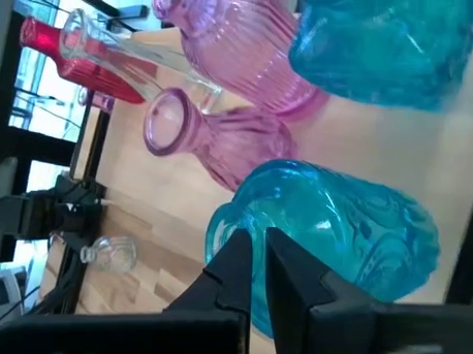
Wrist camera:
Please estimate how far the blue vase @ column 355, row 222 lies ahead of the gripper tips along its pointing axis.
Answer: 0.8 inches
camera to the wider ribbed pink-purple jar-shaped vase @ column 235, row 31 distance pls
1. 6.9 inches
2. 11.3 inches
Answer: 1
How far do the fingertips need to slide left or right to match up with the blue vase @ column 355, row 222?
1. right: 1.5 inches
2. left: 1.5 inches
Answer: 1
What up/down adjustment of the end effector, in its own frame, centers it on the wider ribbed pink-purple jar-shaped vase @ column 235, row 31?
1. down: 2.8 inches
2. up: 2.8 inches
Answer: 2
